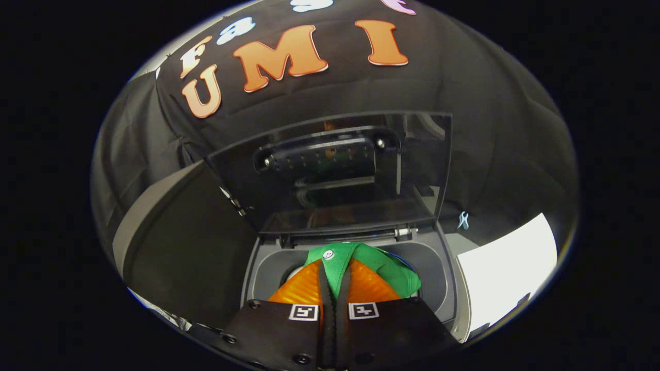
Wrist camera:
Q1. How much deeper does point (440,287) sit in the image than point (353,289)?
A) 0.168 m
B) 0.101 m
C) 0.278 m
D) 0.460 m
A1. B

Q2. Along the viewing direction, how far away is the washing machine at (438,267)?
A) 0.217 m
B) 0.151 m
A2. A

Q3. What's the distance between the washing machine at (438,267) and point (350,234)?
A) 0.177 m
B) 0.308 m
C) 0.932 m
D) 0.536 m
A3. A

Q4. Which of these is closer to the viewer: point (308,250) or point (314,101)?
A) point (308,250)
B) point (314,101)
A4. A

Q5. what depth is point (350,234) at
A) 0.169 m
B) 0.306 m
A5. B

Q6. Tell me the distance from the viewpoint to point (376,77).
A) 0.233 m
B) 0.489 m
A6. B

Q7. What depth does the camera see point (189,202) at?
A) 0.214 m
B) 0.107 m
A7. A

